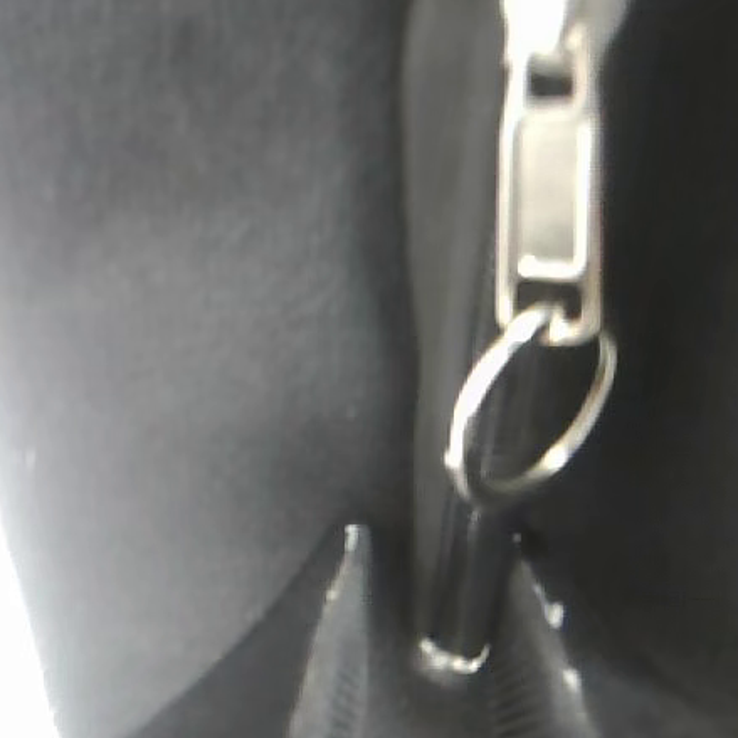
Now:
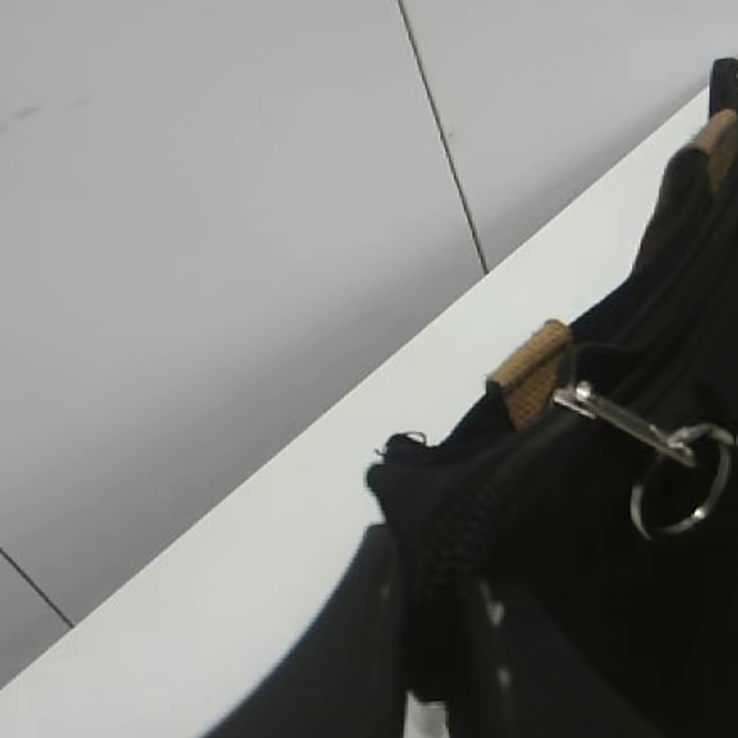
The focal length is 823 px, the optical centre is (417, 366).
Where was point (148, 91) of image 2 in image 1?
out of view
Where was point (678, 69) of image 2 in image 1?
out of view
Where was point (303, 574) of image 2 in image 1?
out of view
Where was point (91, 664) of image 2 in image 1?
out of view
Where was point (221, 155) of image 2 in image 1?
out of view
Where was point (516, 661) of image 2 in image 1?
on the gripper
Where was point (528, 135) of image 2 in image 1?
out of view
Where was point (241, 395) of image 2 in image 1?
out of view
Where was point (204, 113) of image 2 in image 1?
out of view
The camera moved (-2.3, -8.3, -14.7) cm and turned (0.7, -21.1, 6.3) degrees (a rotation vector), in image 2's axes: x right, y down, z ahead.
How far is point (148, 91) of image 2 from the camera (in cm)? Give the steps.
Match in image 1: out of view, so can't triangulate
Depth: about 53.9 cm
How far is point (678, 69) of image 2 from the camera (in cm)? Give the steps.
Match in image 1: out of view, so can't triangulate
Depth: about 82.3 cm
